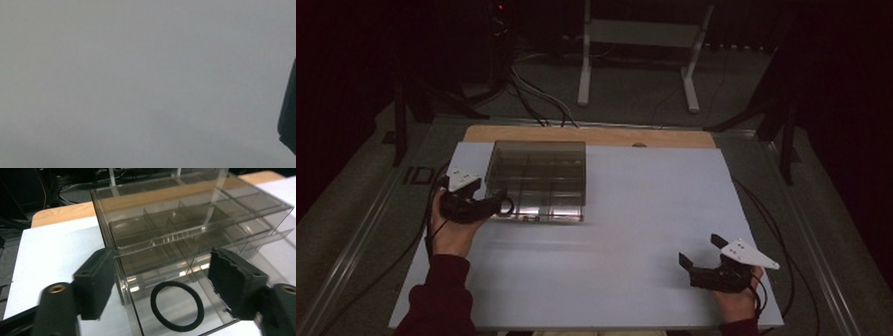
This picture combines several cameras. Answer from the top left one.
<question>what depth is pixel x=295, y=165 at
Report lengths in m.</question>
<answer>Roughly 0.182 m.</answer>
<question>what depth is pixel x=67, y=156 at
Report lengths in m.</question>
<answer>Roughly 0.169 m.</answer>
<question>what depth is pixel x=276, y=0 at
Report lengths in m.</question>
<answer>Roughly 0.270 m.</answer>
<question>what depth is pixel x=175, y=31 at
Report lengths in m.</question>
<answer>Roughly 0.238 m.</answer>
